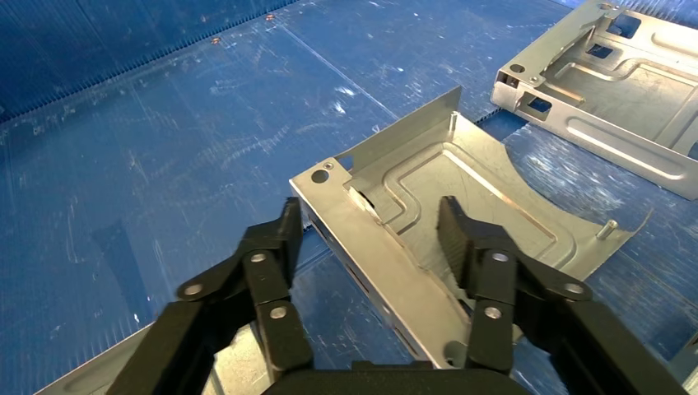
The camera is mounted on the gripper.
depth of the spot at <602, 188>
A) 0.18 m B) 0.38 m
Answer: A
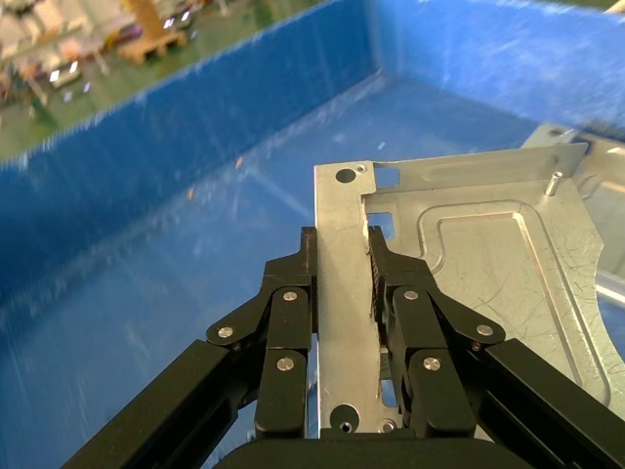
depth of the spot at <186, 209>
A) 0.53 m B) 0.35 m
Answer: B
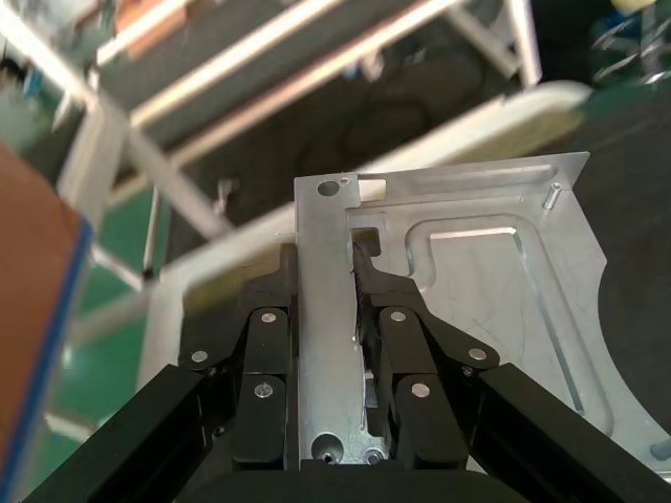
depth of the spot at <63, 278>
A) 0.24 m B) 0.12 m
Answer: A
